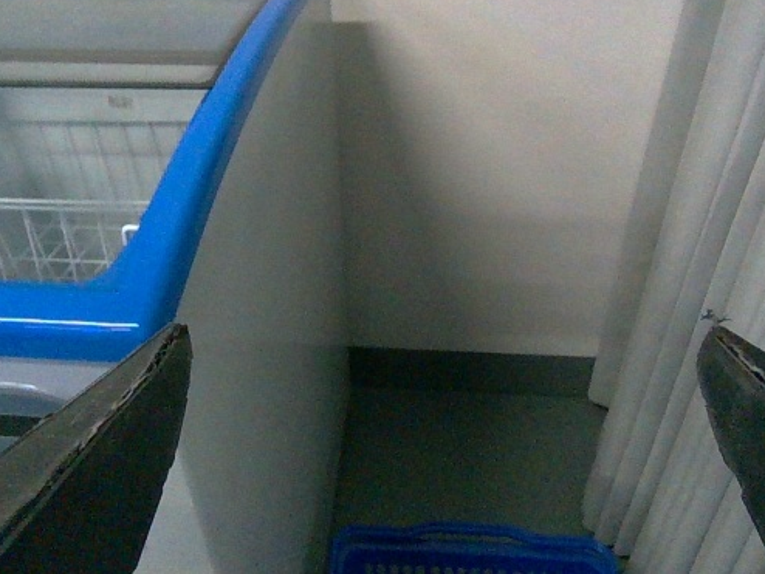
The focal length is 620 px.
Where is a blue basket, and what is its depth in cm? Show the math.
Position in the image: (435, 546)
Edge pixels: (333, 548), (606, 548)
Size in the image = 606 − 333 = 273 px
Real size ≈ 33.0 cm
Distance from the camera = focal length × real size / size in the image = 620 × 33.0 / 273 = 74.9 cm
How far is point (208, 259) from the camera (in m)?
0.348
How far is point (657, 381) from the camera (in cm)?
75.0
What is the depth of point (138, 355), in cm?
8.9
